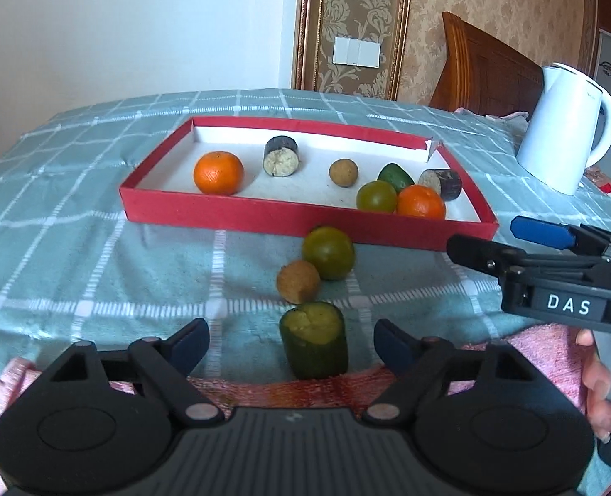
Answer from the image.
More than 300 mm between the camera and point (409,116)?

Yes.

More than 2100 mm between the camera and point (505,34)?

No.

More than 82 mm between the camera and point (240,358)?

Yes.

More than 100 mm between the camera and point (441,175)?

Yes.

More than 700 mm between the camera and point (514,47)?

Yes.

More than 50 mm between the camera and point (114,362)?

Yes.

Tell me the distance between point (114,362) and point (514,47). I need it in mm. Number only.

1954

